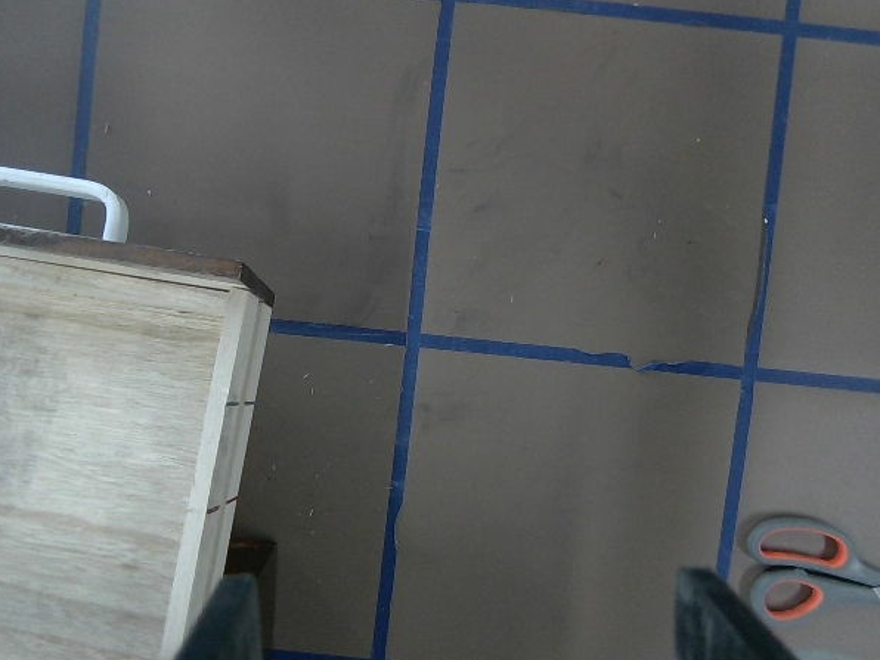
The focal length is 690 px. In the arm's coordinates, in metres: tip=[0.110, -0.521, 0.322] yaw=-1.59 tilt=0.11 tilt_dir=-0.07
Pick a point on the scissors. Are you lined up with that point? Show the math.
Scissors: pixel (829, 578)
Spot straight below the gripper: (430, 425)
Gap right in the picture ≈ 0.280 m
Gap up in the picture ≈ -0.116 m
Picture right, in the arm's axes = (cos(yaw), sin(yaw)) = (cos(-1.59), sin(-1.59)) = (-0.019, -1.000)
Picture up, in the arm's axes = (-sin(yaw), cos(yaw)) = (1.000, -0.019)
Move = gap right × picture right + gap up × picture up = 0.280 × (-0.019, -1.000) + (-0.116) × (1.000, -0.019) = (-0.121, -0.278) m
Target = tip + move = (0.110, -0.521) + (-0.121, -0.278) = (-0.011, -0.799) m
Distance to move = √((-0.121)² + (-0.278)²) = 0.303 m
Lined up (within 0.02 m)? 0.303 ≥ 0.02, so no
